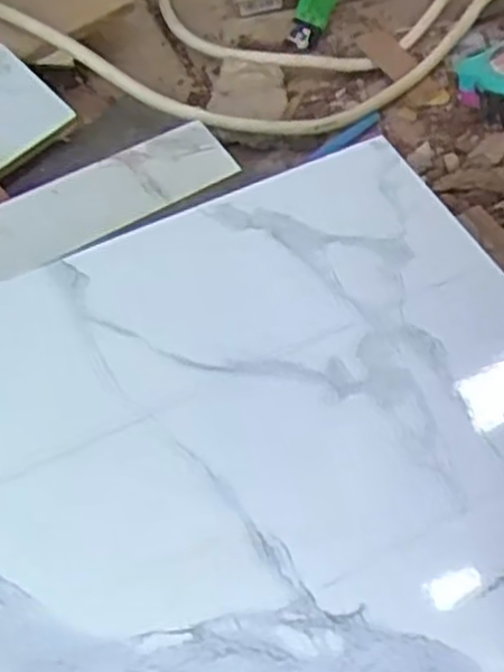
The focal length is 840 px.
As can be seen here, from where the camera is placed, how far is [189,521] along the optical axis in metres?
0.305

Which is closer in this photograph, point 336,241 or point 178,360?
point 178,360

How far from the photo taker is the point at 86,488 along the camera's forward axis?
0.311m

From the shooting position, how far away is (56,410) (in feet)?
1.091

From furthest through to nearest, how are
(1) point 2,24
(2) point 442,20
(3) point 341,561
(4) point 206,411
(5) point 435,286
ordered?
(2) point 442,20 → (1) point 2,24 → (5) point 435,286 → (4) point 206,411 → (3) point 341,561

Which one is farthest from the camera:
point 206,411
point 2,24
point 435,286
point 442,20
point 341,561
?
point 442,20

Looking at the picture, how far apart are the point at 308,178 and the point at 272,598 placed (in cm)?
20.2

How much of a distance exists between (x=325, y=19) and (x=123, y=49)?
147 millimetres

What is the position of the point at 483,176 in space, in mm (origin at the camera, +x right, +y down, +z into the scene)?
(145, -99, 537)

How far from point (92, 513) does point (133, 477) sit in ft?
0.066

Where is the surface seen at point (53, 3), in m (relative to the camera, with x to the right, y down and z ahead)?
(-0.131, -0.219, 0.572)

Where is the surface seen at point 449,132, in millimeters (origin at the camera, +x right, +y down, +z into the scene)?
(131, -134, 571)

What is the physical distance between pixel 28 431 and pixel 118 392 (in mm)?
38

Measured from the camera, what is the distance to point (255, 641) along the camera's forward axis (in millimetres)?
280

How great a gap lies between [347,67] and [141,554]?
41.9cm

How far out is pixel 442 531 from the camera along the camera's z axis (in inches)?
11.91

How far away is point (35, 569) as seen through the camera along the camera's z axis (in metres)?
0.292

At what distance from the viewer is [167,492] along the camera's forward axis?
31.1 centimetres

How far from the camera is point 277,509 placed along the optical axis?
0.308 metres

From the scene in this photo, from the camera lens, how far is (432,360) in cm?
34.6

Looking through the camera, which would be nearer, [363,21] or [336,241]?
[336,241]

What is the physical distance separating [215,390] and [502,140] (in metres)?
0.321

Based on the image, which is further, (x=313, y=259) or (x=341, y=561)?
(x=313, y=259)
